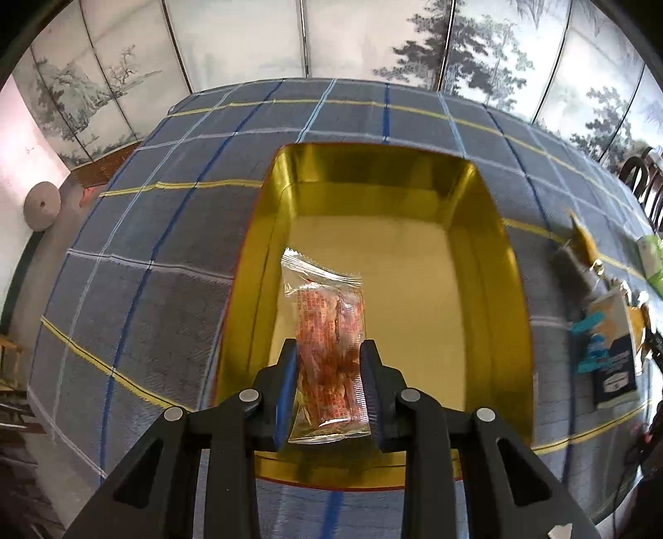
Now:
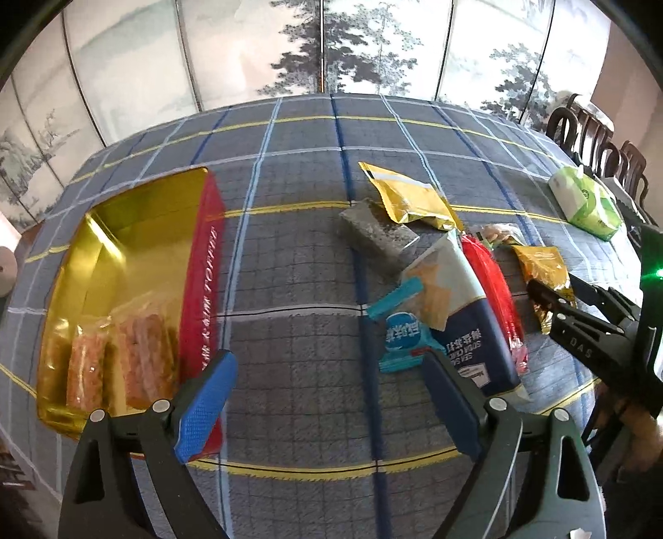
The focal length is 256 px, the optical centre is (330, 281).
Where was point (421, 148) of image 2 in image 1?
[570, 191]
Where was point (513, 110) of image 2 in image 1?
[596, 148]
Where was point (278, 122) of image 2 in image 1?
[457, 123]
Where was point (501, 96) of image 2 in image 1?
[589, 133]
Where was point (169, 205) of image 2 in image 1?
[400, 178]
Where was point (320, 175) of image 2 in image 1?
[522, 198]
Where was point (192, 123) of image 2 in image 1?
[345, 88]
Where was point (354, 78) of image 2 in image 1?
[470, 83]
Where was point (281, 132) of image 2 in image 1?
[465, 135]
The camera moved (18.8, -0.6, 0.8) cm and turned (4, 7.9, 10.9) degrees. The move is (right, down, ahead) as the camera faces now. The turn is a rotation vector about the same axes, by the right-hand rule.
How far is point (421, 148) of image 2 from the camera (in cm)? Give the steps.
In image 1: (570, 191)
Lens distortion: too large to triangulate
Depth by eye ≈ 30.5 cm
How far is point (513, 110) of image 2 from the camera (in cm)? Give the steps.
In image 1: (596, 148)
Lens distortion: too large to triangulate
Depth by eye ≈ 78.1 cm
